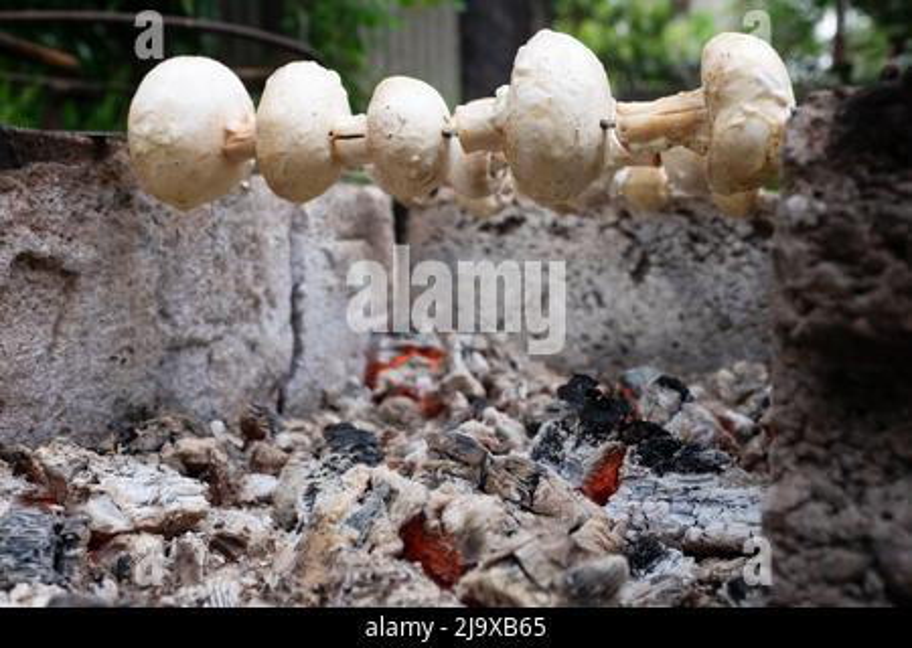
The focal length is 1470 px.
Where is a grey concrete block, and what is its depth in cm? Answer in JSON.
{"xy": [629, 280], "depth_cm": 66.4}
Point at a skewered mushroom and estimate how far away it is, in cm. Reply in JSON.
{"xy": [422, 128], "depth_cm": 45.5}
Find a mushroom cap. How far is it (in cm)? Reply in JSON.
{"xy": [556, 118], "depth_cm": 42.4}
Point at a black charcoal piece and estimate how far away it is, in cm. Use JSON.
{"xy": [353, 444], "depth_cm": 50.4}
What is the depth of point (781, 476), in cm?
37.6
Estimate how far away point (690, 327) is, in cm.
65.9
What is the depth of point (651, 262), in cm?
66.1
